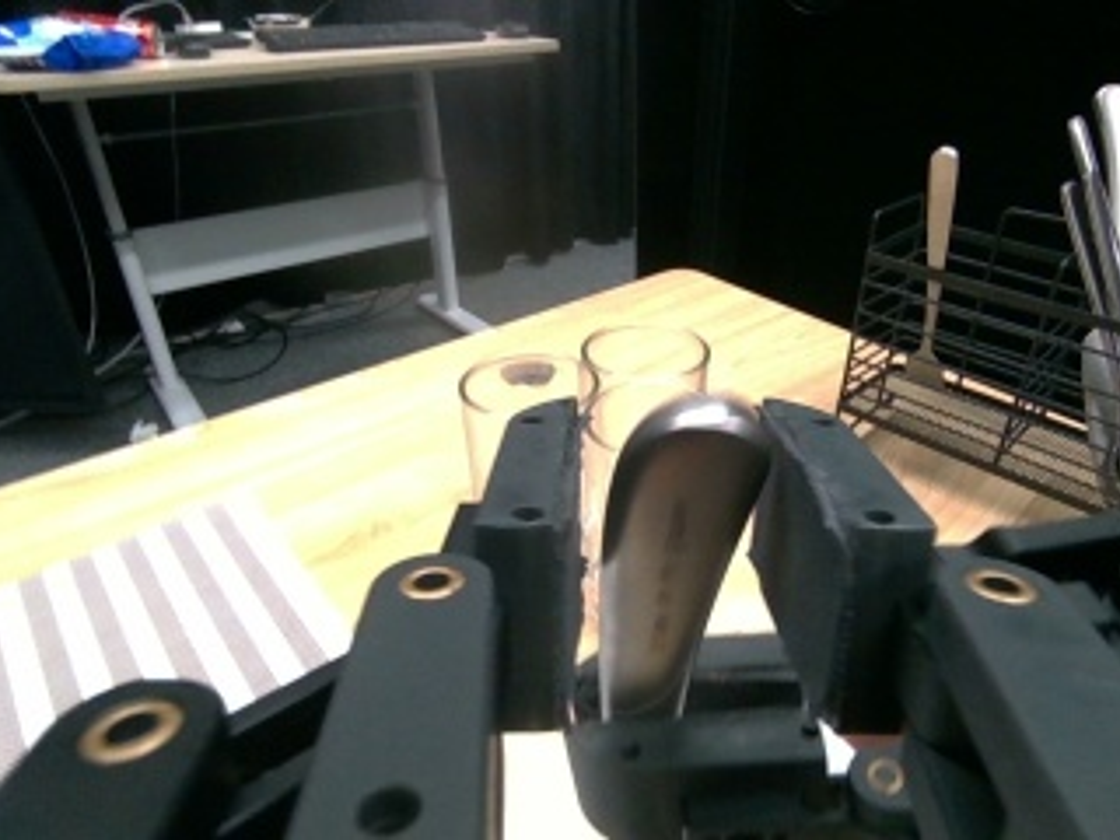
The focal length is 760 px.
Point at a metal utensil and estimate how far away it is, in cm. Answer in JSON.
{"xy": [694, 453], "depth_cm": 7.9}
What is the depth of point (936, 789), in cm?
6.3
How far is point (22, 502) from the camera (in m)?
0.441
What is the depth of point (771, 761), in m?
0.108
